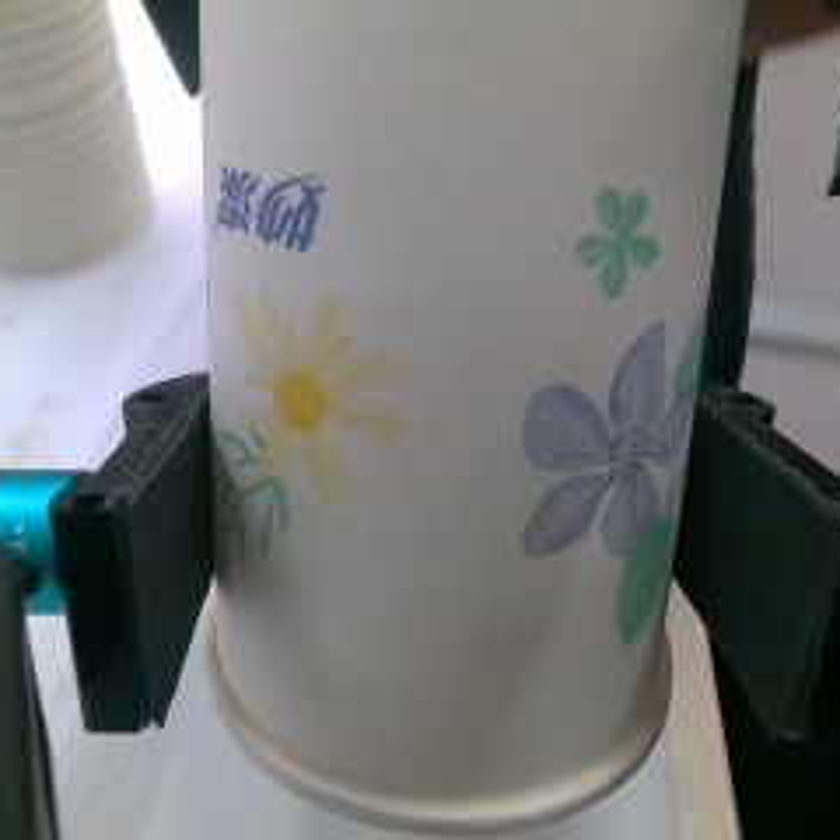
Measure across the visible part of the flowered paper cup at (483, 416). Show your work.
Real span ≈ 4.5 cm
Endpoints: (211, 416), (691, 416)
Span in the image = 691 − 211 = 480 px
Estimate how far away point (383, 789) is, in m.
0.07
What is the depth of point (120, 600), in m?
0.06
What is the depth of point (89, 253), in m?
0.25
